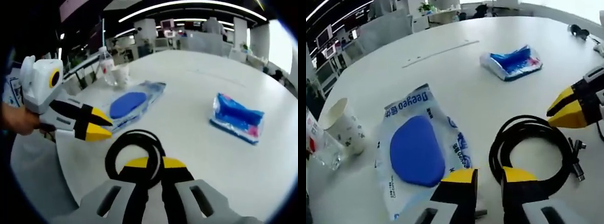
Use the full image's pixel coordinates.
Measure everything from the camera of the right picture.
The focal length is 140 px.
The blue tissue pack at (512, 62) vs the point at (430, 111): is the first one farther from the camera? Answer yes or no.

yes

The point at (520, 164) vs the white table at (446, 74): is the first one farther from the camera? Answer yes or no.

no

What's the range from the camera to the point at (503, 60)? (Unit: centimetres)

around 27.0 cm

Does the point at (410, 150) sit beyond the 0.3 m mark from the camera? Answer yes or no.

no

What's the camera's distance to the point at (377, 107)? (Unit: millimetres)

around 279 mm

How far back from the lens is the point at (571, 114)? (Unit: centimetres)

around 10.3 cm

